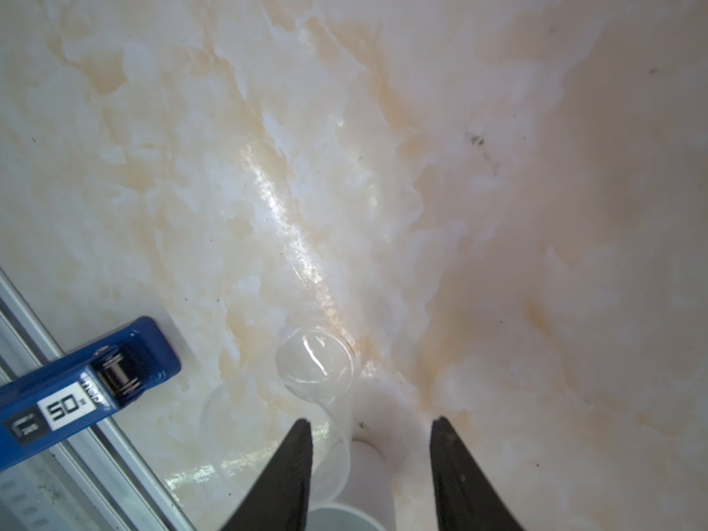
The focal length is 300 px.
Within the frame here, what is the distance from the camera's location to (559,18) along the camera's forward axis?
0.091 meters

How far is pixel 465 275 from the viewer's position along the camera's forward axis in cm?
11.8

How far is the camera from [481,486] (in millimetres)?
65

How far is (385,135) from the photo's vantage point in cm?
11.1

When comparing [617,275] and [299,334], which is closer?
[617,275]

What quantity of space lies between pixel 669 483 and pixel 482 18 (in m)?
0.195

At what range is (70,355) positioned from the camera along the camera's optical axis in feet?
0.522

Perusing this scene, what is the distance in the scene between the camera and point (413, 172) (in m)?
0.112

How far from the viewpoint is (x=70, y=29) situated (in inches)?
4.89

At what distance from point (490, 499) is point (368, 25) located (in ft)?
0.435

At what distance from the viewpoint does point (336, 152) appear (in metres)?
0.116

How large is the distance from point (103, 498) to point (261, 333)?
177mm

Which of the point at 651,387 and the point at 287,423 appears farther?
the point at 287,423

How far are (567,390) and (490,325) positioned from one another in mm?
44

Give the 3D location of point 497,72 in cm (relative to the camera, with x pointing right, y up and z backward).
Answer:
(4.9, 6.1, -9.8)

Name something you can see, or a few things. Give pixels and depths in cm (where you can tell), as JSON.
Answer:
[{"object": "small white cup", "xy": [366, 474], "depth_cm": 13.0}, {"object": "blue clamp", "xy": [61, 395], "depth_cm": 12.7}, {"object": "clear round dish", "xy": [313, 363]}]

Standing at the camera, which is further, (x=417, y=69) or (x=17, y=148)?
(x=17, y=148)

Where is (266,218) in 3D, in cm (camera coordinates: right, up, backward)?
(-3.7, 1.9, -12.9)
